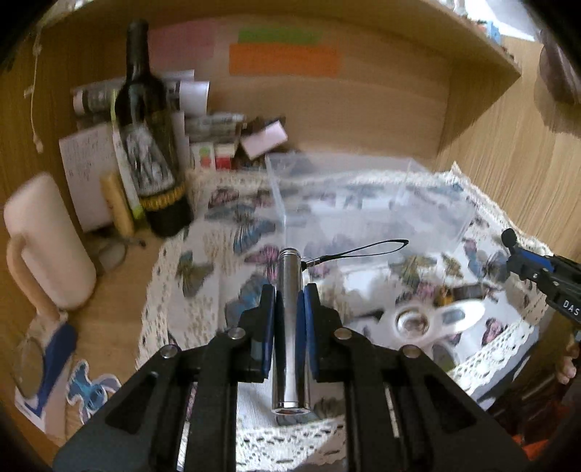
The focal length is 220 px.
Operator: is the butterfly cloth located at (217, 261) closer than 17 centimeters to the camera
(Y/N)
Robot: N.
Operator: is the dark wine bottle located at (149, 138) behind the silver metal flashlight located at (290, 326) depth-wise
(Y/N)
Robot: Y.
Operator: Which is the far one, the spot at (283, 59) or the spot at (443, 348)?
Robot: The spot at (283, 59).
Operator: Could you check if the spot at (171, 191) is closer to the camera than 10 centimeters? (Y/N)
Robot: N.
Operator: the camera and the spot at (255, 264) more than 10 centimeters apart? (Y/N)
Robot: Y.
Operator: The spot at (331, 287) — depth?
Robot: 21.6 centimeters.
